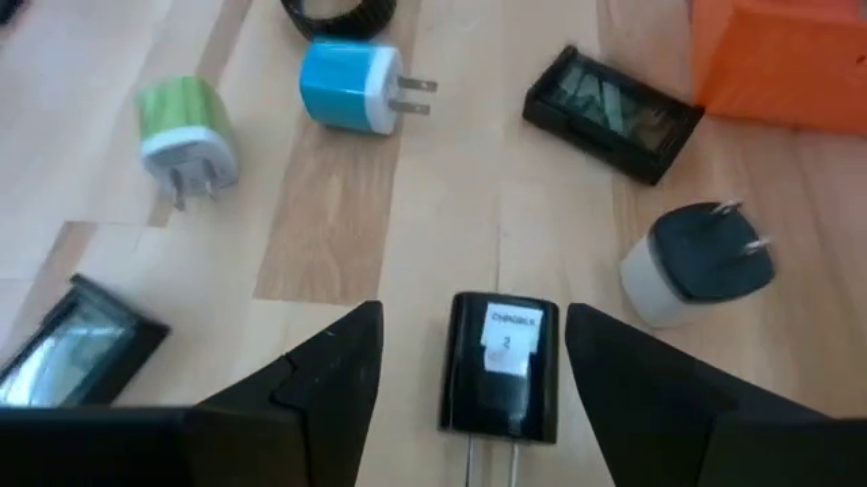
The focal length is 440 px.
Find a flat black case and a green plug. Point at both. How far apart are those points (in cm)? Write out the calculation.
Flat black case: at (610, 112), depth ≈ 17.4 cm
Green plug: at (186, 130), depth ≈ 15.8 cm
Difference in the image plane ≈ 16.0 cm
Depth difference = 17.4 − 15.8 = 1.6 cm
Straight-line distance = √(difference in the image plane² + depth difference²) = √(16.0² + 1.6²) = 16.1 cm
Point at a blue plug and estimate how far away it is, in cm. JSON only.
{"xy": [352, 88], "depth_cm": 16.8}
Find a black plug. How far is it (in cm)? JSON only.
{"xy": [501, 367], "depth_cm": 12.0}
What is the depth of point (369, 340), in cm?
9.0
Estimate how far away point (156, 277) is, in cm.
16.7
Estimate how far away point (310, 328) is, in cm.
15.7
